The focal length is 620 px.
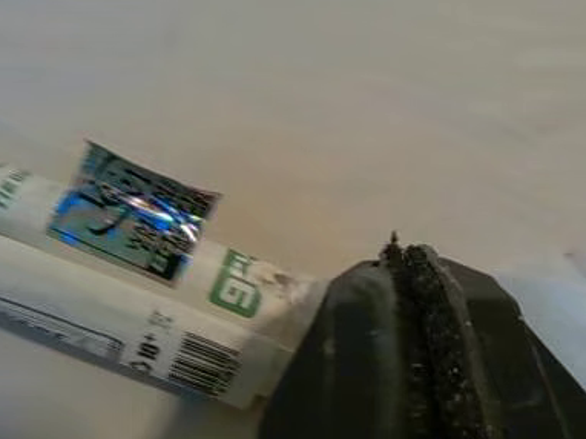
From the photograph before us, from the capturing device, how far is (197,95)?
0.525ft

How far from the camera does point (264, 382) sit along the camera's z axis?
0.109 m

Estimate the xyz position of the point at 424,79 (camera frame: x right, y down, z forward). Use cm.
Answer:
(4.4, -4.7, 20.8)

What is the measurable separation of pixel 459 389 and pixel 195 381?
0.058m

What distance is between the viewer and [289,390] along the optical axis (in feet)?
0.235

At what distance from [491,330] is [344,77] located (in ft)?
0.440

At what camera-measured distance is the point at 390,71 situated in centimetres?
20.3

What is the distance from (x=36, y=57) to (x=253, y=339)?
8.7 cm

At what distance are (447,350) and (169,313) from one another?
5.6cm

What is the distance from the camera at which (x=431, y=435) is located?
0.198 ft

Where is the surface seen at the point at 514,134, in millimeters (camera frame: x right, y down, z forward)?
(76, -29, 208)

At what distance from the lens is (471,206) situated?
0.172m

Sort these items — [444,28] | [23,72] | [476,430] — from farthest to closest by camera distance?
[444,28] > [23,72] > [476,430]

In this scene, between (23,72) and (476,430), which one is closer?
(476,430)

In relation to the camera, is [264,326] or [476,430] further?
[264,326]

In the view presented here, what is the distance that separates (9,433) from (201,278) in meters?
0.038

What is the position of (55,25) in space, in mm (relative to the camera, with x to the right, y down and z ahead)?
(-58, -47, 157)

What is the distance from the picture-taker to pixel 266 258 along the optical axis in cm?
13.2

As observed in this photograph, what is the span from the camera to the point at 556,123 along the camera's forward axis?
22.3 centimetres

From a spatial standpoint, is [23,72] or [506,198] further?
[506,198]

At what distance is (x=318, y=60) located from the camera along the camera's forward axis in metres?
0.191

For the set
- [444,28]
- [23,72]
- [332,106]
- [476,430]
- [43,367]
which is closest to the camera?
[476,430]

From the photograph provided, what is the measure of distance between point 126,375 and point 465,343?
66 mm
